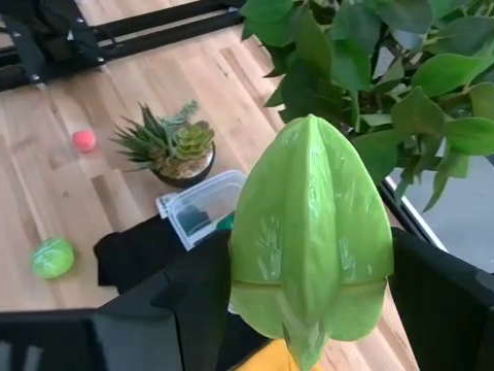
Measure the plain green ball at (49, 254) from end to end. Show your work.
Actual size ~ 4.7 cm
Edges: (40, 245), (66, 272)
Apparent size = sqrt((66 - 40)**2 + (272 - 245)**2) = 37 px
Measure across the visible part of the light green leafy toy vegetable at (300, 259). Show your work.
Actual size ~ 5.8 cm
Edges: (247, 323), (370, 178)
Apparent size = sqrt((370 - 247)**2 + (323 - 178)**2) = 190 px
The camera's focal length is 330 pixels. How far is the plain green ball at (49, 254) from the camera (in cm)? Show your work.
Distance = focal length * actual size / apparent size = 330 * 4.7 / 37 = 41.9 cm
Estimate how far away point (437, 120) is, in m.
0.158
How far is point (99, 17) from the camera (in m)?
0.666
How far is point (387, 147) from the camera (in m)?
0.199
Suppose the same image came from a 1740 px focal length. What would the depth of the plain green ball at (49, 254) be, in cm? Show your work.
Distance = focal length * actual size / apparent size = 1740 * 4.7 / 37 = 221.0 cm
